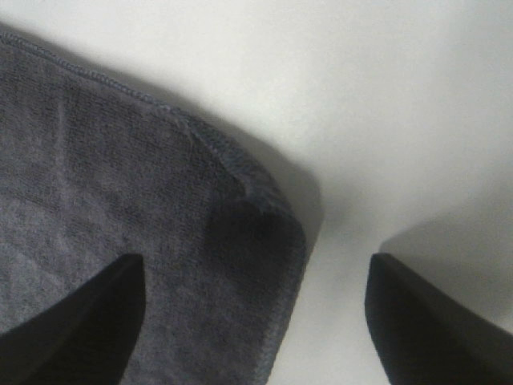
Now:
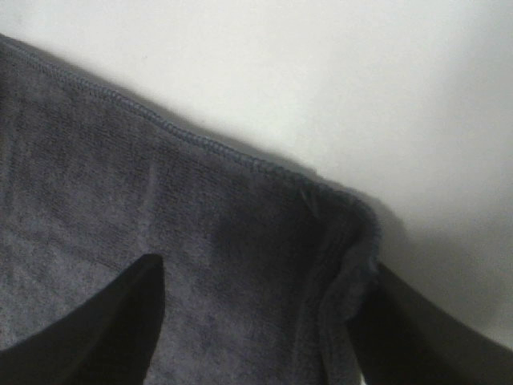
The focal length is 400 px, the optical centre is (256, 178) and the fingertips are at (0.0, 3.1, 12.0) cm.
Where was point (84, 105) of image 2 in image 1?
out of view
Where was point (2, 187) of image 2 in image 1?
out of view
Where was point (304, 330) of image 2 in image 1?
[201, 241]
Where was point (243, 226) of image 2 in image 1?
[141, 152]
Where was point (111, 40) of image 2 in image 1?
out of view
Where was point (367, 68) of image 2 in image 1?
out of view
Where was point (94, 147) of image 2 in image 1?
[10, 92]
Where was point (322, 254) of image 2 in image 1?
[208, 170]
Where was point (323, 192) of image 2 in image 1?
[201, 118]
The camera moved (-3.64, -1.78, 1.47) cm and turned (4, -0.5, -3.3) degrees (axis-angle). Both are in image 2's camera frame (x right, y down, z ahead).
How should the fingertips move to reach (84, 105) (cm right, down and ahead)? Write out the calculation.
Match in image 1: out of view, so can't triangulate
Depth by eye ~ 15.6 cm
Right of the camera = (x - centre x) * depth / focal length = (84 - 256) * 15.6 / 400 = -6.7 cm
Down from the camera = (y - centre y) * depth / focal length = (105 - 178) * 15.6 / 400 = -2.8 cm
Offset = (right, down, depth) - fingertips = (-6.7, -2.8, 15.6) - (0.0, 3.1, 12.0) = (-6.7, -5.9, 3.6) cm
Is that point where the fingertips would close? no
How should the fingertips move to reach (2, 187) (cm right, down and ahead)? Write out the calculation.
Match in image 1: out of view, so can't triangulate
Depth by eye ~ 18.5 cm
Right of the camera = (x - centre x) * depth / focal length = (2 - 256) * 18.5 / 400 = -11.7 cm
Down from the camera = (y - centre y) * depth / focal length = (187 - 178) * 18.5 / 400 = 0.4 cm
Offset = (right, down, depth) - fingertips = (-11.7, 0.4, 18.5) - (0.0, 3.1, 12.0) = (-11.7, -2.7, 6.5) cm
Is that point where the fingertips would close? no
